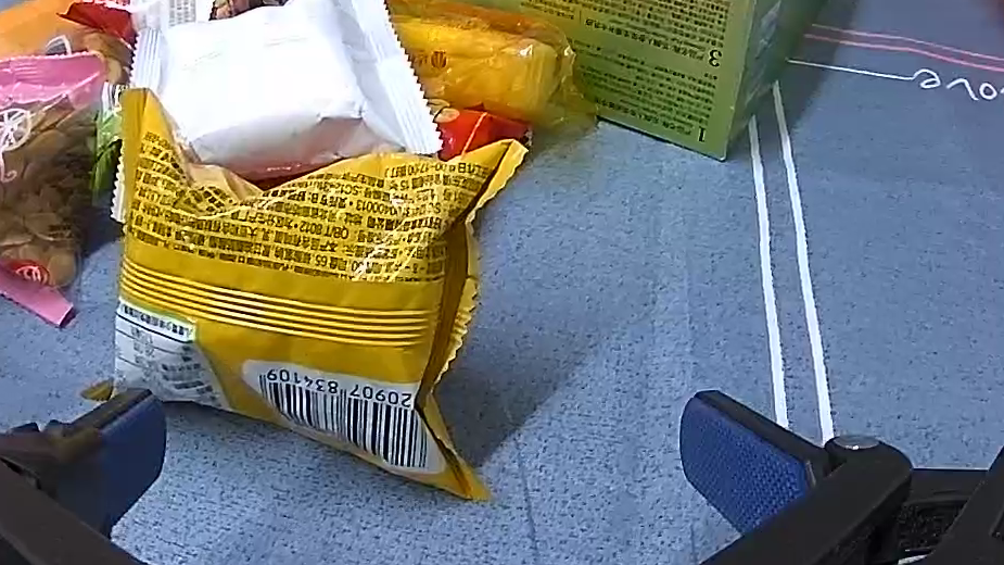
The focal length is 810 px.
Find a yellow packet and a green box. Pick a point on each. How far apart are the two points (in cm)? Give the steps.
Yellow packet: at (305, 273), depth ≈ 15.8 cm
Green box: at (642, 12), depth ≈ 26.6 cm
Offset in the image plane ≈ 12.4 cm
Depth offset = 26.6 − 15.8 = 10.8 cm
Total distance = √(offset in the image plane² + depth offset²) = √(12.4² + 10.8²) = 16.4 cm
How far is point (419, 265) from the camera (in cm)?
15.8
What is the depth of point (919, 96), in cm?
31.5
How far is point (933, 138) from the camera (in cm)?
29.0
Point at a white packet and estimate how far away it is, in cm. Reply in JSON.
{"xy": [283, 83], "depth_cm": 22.4}
